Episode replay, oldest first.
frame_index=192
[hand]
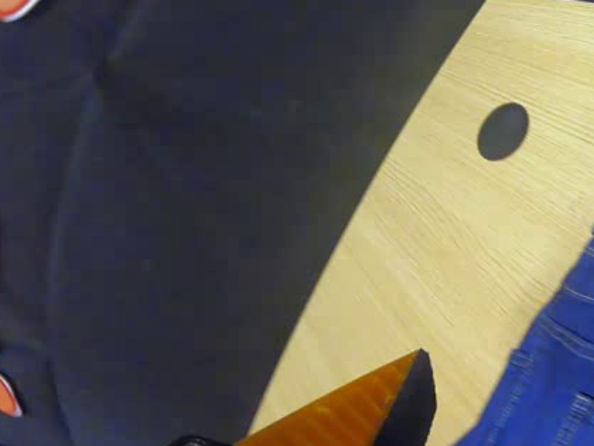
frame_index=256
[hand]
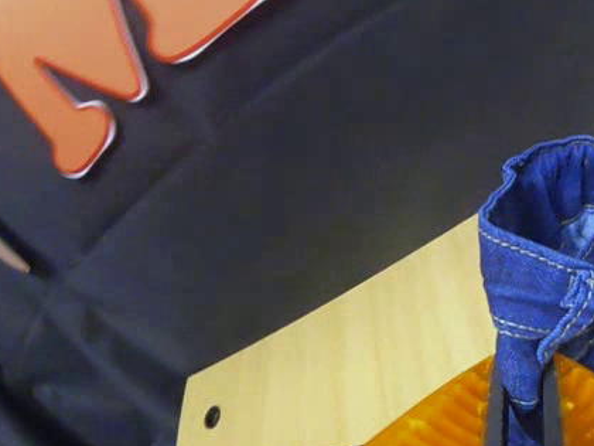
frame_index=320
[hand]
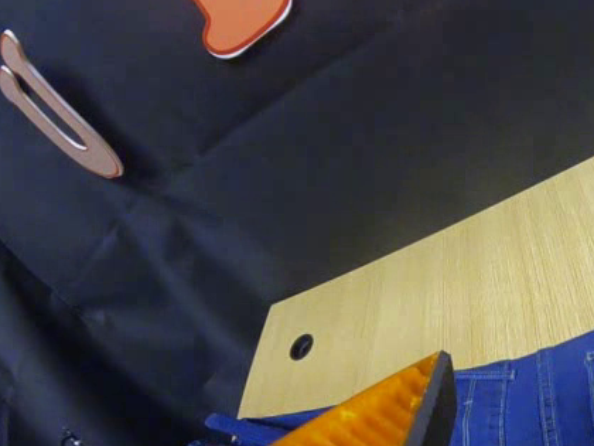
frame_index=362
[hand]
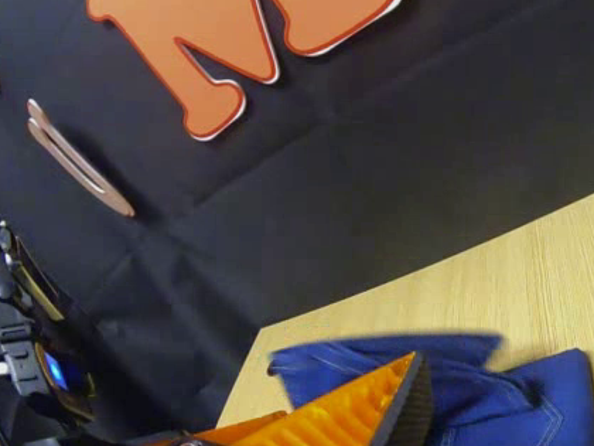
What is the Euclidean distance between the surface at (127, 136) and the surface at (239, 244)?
Around 26.5 centimetres
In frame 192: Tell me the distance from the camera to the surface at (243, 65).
Around 36.5 centimetres
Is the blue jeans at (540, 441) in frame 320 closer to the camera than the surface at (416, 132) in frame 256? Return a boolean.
True
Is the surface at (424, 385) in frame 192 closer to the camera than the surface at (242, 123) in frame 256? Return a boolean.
True
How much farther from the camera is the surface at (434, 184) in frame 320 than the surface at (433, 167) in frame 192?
13.8 centimetres
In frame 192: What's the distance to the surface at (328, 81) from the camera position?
Around 40.7 centimetres
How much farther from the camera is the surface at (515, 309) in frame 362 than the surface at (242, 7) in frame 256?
11.5 centimetres
